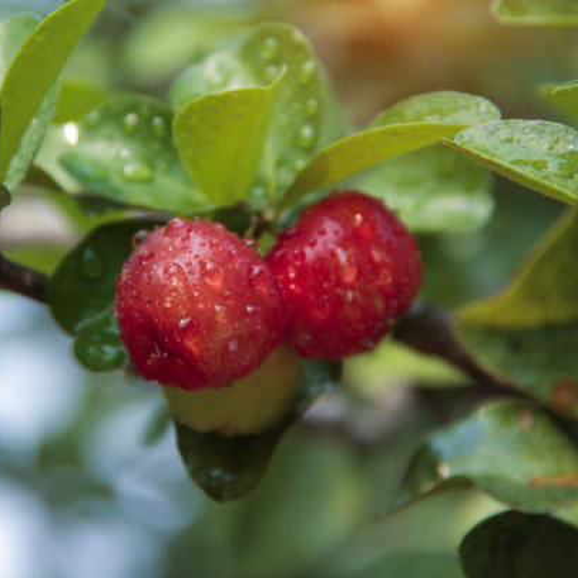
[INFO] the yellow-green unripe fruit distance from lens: 146 mm
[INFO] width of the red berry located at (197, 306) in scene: 17 mm
